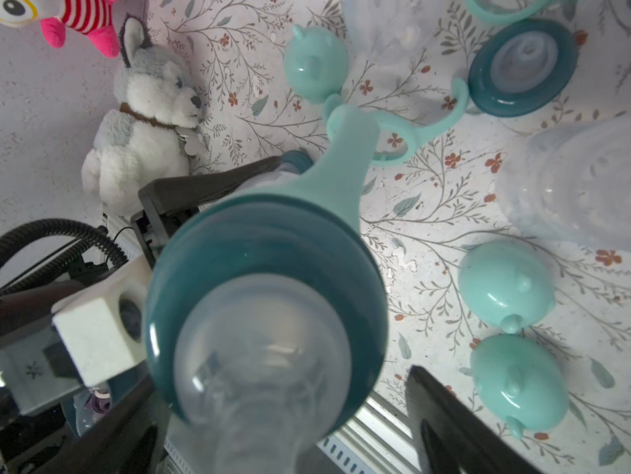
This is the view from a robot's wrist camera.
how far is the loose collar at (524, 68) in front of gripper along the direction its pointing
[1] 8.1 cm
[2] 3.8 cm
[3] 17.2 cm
[3]
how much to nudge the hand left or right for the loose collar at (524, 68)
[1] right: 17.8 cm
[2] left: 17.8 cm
[1]
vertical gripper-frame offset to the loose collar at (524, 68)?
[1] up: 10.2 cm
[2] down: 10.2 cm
[1]
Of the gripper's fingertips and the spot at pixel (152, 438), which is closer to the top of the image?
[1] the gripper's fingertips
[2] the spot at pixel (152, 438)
[1]
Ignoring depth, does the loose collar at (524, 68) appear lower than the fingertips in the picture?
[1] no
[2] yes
[1]
